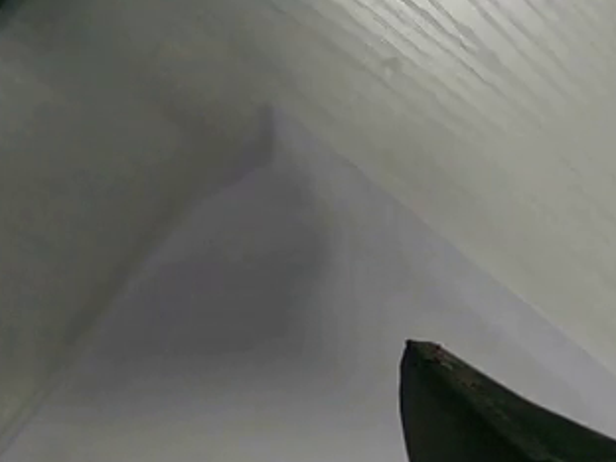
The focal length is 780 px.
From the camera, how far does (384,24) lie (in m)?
0.168

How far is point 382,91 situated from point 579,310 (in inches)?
3.11

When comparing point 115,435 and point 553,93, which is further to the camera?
point 115,435

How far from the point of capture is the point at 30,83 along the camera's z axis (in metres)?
0.162

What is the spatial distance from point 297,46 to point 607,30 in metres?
0.066

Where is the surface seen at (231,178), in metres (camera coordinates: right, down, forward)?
(-0.018, -0.012, 0.177)

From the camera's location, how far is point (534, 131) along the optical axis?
183 millimetres

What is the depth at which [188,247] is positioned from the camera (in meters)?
0.183

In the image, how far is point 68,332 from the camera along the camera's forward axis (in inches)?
7.37

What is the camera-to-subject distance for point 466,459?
112 millimetres

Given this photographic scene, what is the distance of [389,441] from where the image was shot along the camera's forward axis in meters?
0.214

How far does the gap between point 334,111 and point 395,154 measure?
0.058ft

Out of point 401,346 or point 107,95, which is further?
point 401,346

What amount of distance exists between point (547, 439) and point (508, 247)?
101 millimetres

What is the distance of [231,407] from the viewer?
0.203 metres

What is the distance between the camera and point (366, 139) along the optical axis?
0.178 metres

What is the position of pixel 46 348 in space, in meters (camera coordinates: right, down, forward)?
(-0.066, 0.030, 0.188)

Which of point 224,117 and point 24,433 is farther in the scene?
point 24,433

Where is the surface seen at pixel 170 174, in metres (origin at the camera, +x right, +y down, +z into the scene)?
(-0.031, -0.013, 0.175)

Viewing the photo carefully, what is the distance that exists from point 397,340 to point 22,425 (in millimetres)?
101

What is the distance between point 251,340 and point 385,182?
0.169 feet
